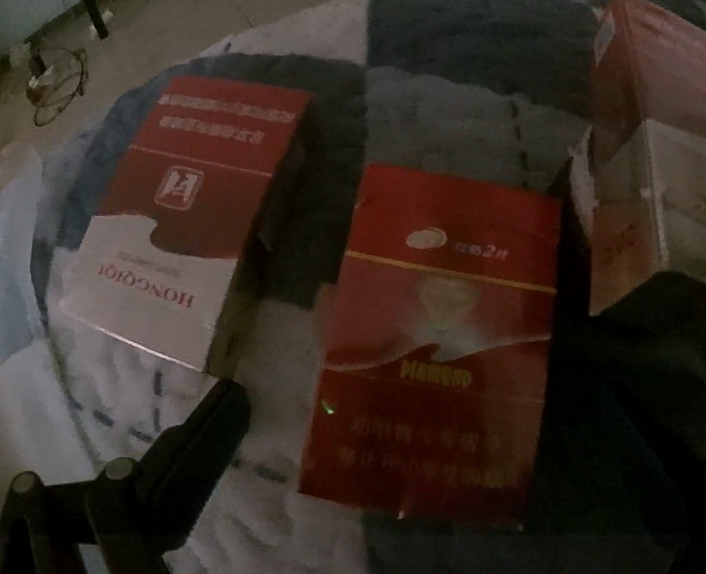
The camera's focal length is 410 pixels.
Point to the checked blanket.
(x=475, y=51)
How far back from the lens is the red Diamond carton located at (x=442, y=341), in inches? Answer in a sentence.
From the lens, the red Diamond carton located at (x=442, y=341) is about 3.6 in away.
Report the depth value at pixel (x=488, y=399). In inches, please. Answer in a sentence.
The picture puts pixel (x=488, y=399) at a depth of 3.4 in.
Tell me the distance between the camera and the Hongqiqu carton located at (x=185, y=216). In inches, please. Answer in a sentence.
The range from the camera to the Hongqiqu carton located at (x=185, y=216) is 4.1 in.
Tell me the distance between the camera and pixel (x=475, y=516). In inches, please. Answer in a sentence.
The distance between the camera and pixel (x=475, y=516) comes out to 3.1 in.
